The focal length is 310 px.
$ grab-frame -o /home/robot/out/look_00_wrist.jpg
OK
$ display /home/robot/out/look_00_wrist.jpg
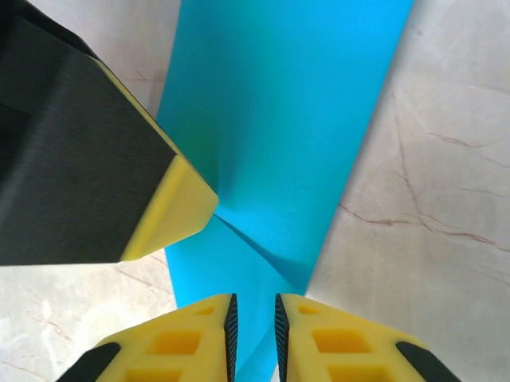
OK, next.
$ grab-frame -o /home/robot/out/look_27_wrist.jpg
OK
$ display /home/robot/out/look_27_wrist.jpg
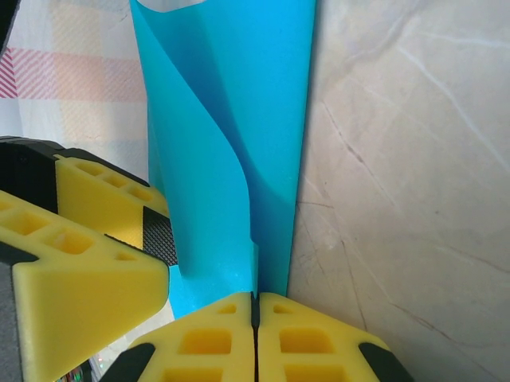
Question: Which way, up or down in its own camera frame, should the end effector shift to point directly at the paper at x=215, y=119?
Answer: up

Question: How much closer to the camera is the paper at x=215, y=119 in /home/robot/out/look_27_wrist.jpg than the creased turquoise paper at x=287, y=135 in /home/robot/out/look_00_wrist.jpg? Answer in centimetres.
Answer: 2.4 cm

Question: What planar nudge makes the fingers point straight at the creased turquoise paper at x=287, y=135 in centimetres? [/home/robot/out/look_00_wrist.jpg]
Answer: right by 1.2 cm, up by 4.0 cm

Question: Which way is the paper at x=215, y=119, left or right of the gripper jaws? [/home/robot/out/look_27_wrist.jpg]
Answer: left

